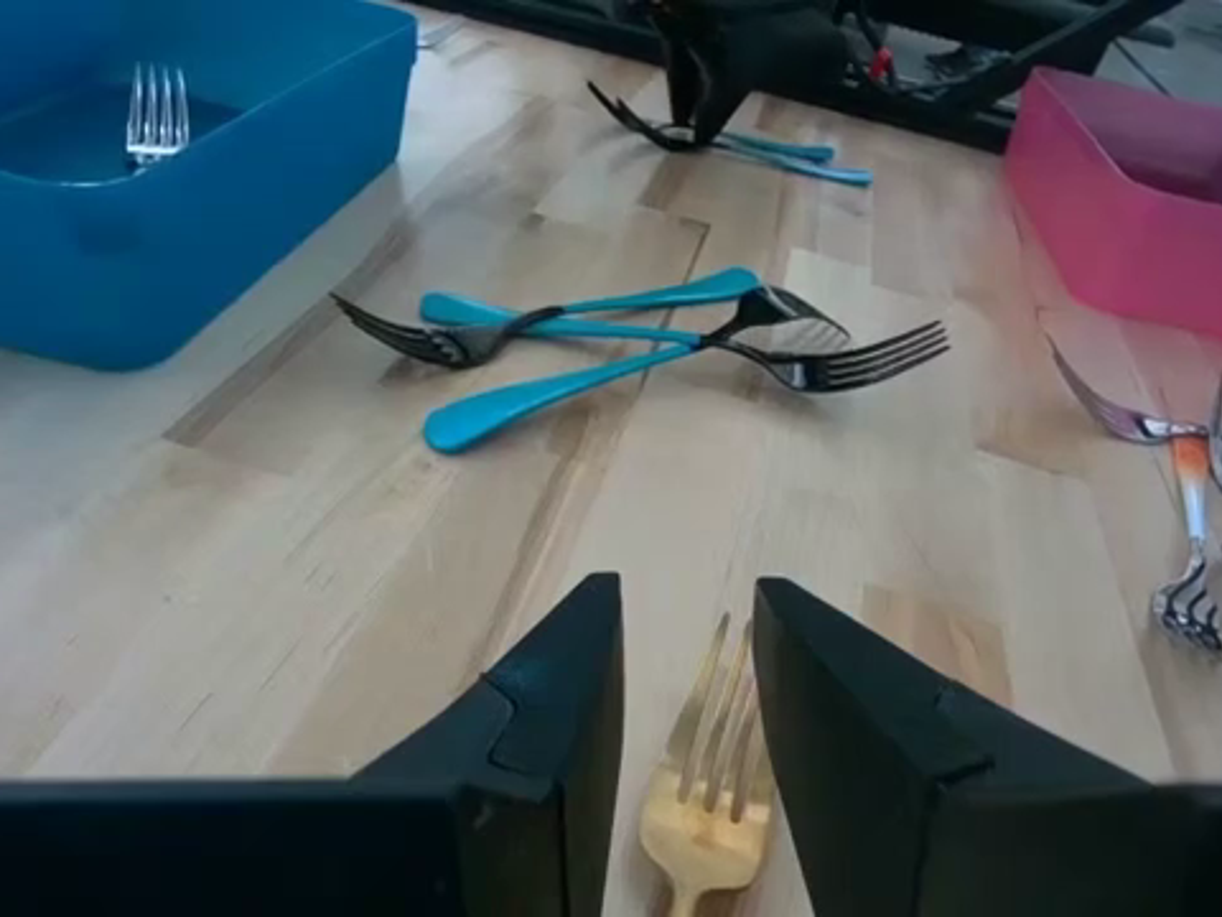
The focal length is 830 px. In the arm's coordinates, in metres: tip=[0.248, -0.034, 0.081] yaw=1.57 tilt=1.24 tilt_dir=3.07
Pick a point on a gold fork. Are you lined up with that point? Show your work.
Gold fork: pixel (709, 783)
Spot straight below the gripper: (574, 911)
Offset right in the image ≈ 0.030 m
Offset up in the image ≈ 0.030 m
Image right, in the arm's axes = (cos(yaw), sin(yaw)) = (cos(1.57), sin(1.57)) = (0.001, 1.000)
Image up, in the arm's axes = (-sin(yaw), cos(yaw)) = (-1.000, 0.001)
Move = offset right × image right + offset up × image up = 0.030 × (0.001, 1.000) + 0.030 × (-1.000, 0.001) = (-0.030, 0.030) m
New position = tip + move = (0.248, -0.034) + (-0.030, 0.030) = (0.218, -0.004) m
Length of the move = √((-0.030)² + 0.030²) = 0.042 m
Lined up (within 0.02 m)? 0.042 ≥ 0.02, so no
